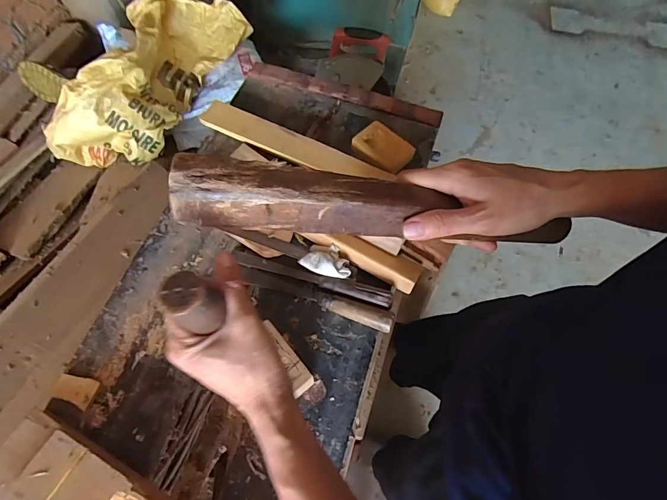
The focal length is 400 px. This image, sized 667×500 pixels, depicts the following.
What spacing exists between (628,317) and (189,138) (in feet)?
4.220

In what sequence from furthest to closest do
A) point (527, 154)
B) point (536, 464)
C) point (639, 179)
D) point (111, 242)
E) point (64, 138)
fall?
point (527, 154) > point (64, 138) > point (111, 242) > point (639, 179) > point (536, 464)

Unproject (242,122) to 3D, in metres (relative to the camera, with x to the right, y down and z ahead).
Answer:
(-0.158, -0.222, 0.693)

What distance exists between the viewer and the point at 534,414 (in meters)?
0.289

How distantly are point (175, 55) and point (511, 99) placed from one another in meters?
1.337

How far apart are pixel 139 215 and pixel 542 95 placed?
1680mm

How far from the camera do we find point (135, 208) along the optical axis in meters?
1.013

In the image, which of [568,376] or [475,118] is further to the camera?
[475,118]

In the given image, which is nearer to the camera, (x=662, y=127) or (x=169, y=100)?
(x=169, y=100)

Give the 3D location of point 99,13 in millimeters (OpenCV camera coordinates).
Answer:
(-807, -818, 1374)

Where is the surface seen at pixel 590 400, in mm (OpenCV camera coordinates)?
(178, 104, 276)

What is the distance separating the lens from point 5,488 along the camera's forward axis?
17.69 inches

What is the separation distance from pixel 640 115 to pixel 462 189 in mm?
1870

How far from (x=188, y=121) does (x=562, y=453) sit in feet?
4.253

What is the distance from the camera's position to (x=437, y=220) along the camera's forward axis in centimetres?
31.0

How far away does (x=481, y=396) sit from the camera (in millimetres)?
320

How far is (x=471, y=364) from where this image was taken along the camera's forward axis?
1.158 feet

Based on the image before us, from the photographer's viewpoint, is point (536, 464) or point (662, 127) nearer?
point (536, 464)

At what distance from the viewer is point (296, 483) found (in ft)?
0.835

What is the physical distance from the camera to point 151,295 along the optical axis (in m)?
0.591

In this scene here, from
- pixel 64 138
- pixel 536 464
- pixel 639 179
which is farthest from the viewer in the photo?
pixel 64 138

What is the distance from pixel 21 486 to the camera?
0.445m

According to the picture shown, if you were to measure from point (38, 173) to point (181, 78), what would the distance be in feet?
1.721
